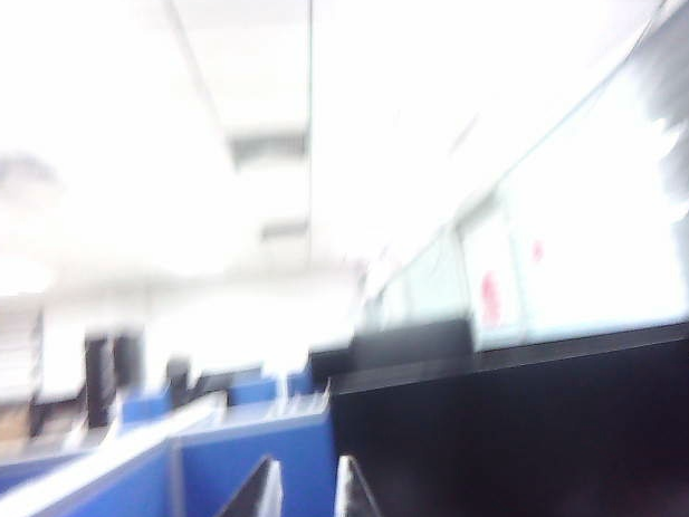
Operator: depth check: the surface at (37, 113) beyond the surface at (26, 51)?
A) No
B) Yes
Robot: B
Operator: Is the surface at (115, 288) nearer the camera than the surface at (42, 47), or is it the reverse?
A) the surface at (115, 288)
B) the surface at (42, 47)
Robot: B
Operator: For my depth test, please say which of the surface at (130, 132) and the surface at (278, 329) is the farther object.
A) the surface at (278, 329)
B) the surface at (130, 132)
Robot: A
Operator: Where along the depth axis is the surface at (564, 489), counting from the camera?
A) 111 cm
B) 174 cm
C) 70 cm
Robot: C
Operator: Could you work out the distance between the surface at (26, 51) and the surface at (564, 489)?
A) 447 cm
B) 242 cm
C) 825 cm
Robot: B
Operator: How far is it from the surface at (130, 132) over to the surface at (42, 47)?
A) 67 cm
B) 35 cm
Robot: A
